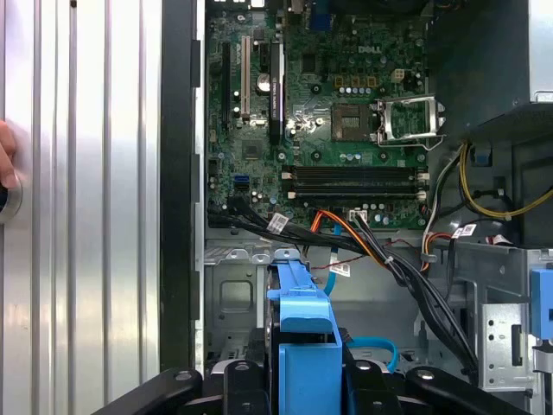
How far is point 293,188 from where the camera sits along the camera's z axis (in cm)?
36.3

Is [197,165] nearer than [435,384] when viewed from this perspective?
No

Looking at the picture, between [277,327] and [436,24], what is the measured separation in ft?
1.290

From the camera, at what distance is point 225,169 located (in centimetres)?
37.6

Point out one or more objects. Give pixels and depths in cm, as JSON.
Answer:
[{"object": "blue carrier", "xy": [302, 337], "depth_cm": 11.5}]

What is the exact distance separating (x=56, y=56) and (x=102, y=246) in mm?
228

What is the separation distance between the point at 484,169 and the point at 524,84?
0.540ft

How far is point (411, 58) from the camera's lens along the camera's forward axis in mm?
386

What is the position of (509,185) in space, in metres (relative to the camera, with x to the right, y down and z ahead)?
(0.274, -0.030, 0.396)

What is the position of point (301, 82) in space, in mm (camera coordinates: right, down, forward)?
(30, -144, 383)

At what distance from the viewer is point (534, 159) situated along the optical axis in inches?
14.48

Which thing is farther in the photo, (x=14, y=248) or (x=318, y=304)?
(x=14, y=248)

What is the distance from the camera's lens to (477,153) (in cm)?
39.4

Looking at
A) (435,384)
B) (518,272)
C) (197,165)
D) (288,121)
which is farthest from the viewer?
(288,121)

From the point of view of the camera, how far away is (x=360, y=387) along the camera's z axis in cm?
9.7

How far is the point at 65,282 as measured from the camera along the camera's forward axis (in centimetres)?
38.8

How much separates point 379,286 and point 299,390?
31.2 centimetres

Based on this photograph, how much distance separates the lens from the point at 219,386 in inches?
4.19
